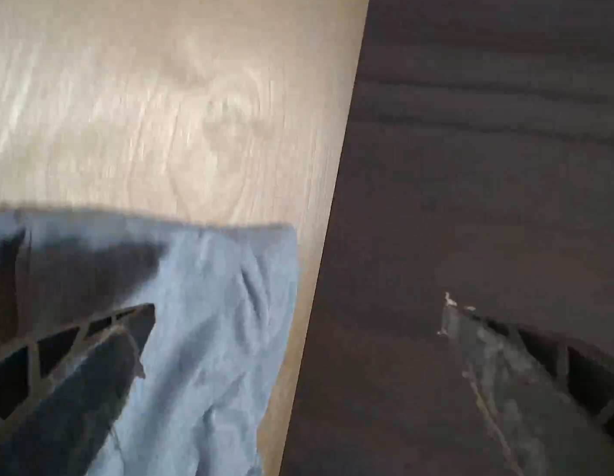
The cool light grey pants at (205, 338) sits 21.3 centimetres from the camera.
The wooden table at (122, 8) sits 15.8 centimetres from the camera.
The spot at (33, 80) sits 13.5 centimetres from the camera.
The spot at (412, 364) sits 89.2 centimetres from the camera.
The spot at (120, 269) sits 15.9 centimetres from the camera.
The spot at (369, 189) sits 93.0 centimetres from the camera.
